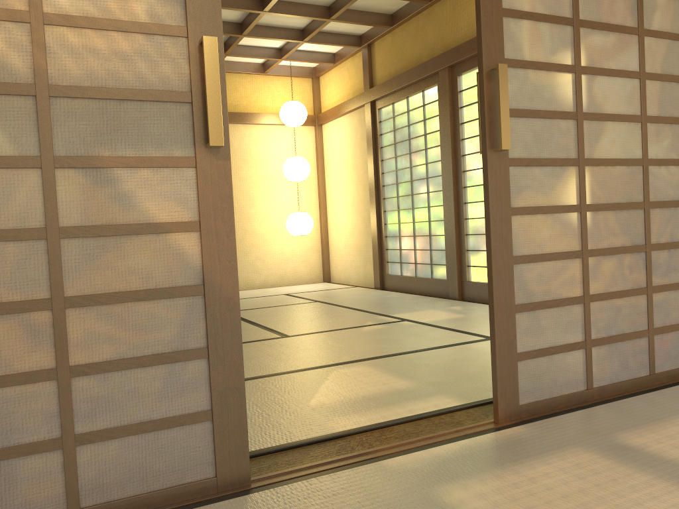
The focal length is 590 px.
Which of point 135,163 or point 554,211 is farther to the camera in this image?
point 554,211

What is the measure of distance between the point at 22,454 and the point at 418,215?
5203 millimetres

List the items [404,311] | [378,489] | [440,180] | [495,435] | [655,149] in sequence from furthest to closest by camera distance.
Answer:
[440,180]
[404,311]
[655,149]
[495,435]
[378,489]

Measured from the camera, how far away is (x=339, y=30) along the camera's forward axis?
22.2 ft

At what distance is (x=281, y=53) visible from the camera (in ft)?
24.0

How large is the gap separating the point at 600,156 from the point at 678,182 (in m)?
0.49

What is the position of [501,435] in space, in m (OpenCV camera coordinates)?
(0.56, 0.62, 2.02)

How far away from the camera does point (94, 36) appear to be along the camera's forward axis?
1.54 meters

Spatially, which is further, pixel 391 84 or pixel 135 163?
pixel 391 84

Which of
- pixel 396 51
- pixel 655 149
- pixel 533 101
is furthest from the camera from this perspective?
pixel 396 51

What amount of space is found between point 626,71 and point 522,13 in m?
0.58

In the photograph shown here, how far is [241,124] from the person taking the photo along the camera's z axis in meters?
7.88

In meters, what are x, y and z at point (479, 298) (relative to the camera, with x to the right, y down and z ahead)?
(1.30, 0.41, 5.45)

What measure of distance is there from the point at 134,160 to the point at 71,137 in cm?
16

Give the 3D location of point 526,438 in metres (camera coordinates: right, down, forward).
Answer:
(0.63, 0.62, 1.98)

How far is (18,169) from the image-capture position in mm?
1466

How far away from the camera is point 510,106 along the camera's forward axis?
215 cm

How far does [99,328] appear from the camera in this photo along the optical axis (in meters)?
1.55

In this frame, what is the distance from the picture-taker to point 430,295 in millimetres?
6171

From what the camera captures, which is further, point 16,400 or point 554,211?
point 554,211

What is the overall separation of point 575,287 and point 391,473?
1083mm

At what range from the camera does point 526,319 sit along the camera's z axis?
7.22 feet

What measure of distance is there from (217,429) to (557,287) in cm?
138
